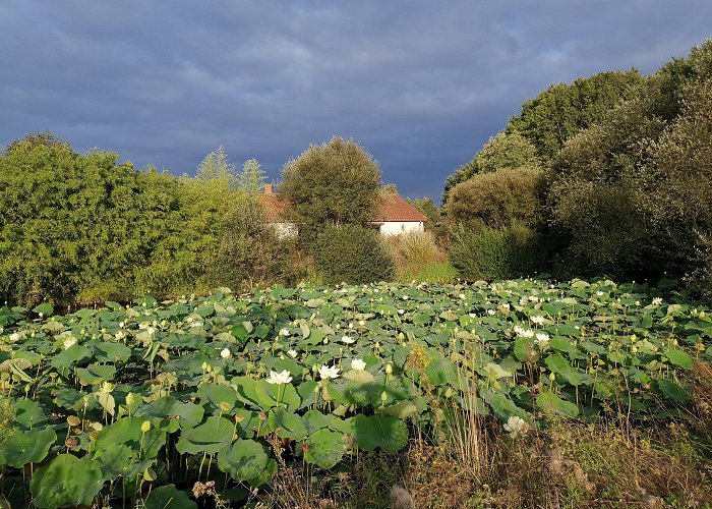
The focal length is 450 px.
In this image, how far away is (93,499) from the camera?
63.0 inches

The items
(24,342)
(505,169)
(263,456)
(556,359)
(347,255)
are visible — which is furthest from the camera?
(505,169)

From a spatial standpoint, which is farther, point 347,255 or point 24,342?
point 347,255

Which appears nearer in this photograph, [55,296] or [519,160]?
[55,296]

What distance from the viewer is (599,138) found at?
37.2 feet

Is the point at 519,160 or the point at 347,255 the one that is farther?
the point at 519,160

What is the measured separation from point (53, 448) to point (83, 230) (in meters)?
7.60

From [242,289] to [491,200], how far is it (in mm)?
9982

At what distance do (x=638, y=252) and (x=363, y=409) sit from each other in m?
9.12

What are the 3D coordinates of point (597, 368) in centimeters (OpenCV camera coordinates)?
(160, 75, 300)

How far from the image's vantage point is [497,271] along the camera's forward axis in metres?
13.6

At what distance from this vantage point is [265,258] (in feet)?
34.6

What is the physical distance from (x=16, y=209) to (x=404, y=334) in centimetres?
764

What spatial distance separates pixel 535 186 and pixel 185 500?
15.3 m

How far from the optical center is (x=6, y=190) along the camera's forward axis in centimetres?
790

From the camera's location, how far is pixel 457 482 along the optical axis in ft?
6.24

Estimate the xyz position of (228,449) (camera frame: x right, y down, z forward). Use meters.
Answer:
(-0.55, 0.83, 1.93)

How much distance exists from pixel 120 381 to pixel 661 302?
6538 millimetres

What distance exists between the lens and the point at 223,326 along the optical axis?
4.27 metres

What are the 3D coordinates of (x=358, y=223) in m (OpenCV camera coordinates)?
(0.08, -0.95, 13.84)

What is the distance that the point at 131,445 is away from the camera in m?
1.86

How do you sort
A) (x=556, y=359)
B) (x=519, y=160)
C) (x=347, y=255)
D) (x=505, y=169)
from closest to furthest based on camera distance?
(x=556, y=359) < (x=347, y=255) < (x=505, y=169) < (x=519, y=160)

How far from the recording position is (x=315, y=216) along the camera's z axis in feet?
46.6
